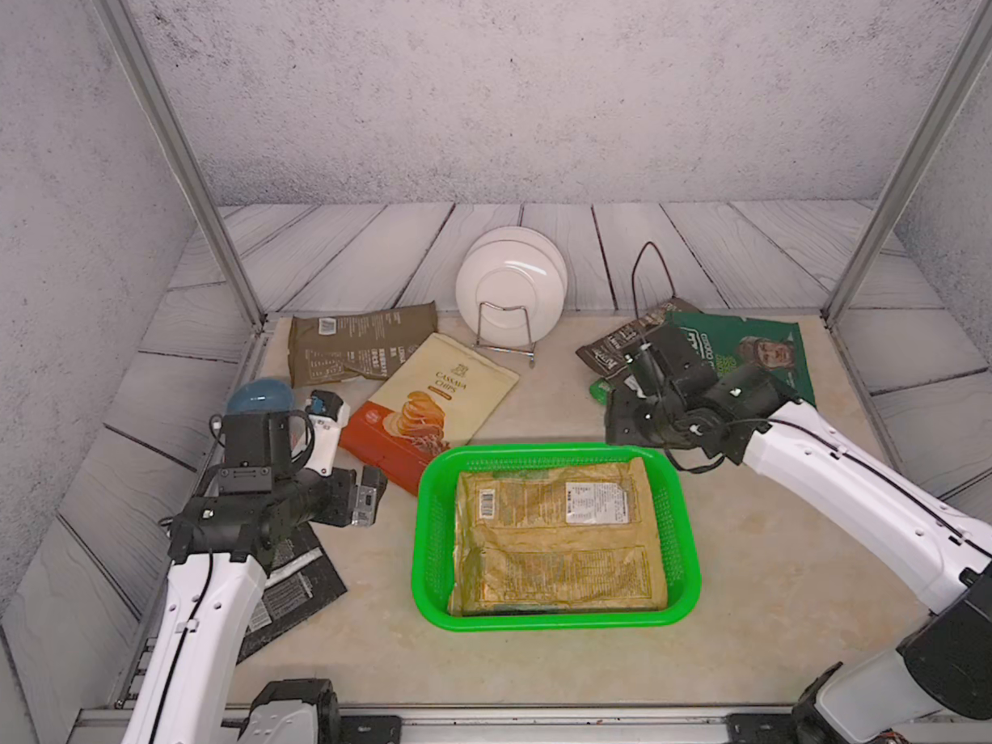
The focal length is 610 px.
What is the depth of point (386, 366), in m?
1.130
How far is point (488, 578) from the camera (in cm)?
83.8
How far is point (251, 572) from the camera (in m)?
0.495
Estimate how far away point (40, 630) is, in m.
0.691
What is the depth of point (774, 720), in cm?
76.2
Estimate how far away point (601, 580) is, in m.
0.849
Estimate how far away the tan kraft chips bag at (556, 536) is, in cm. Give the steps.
Actual span ≈ 29.8 cm
Opposite edges: (452, 539), (659, 533)
Apparent span = √((659 − 452)² + (539 − 533)²) = 207 px
Depth = focal length × actual span / apparent span = 610 × 29.8 / 207 = 87.8 cm
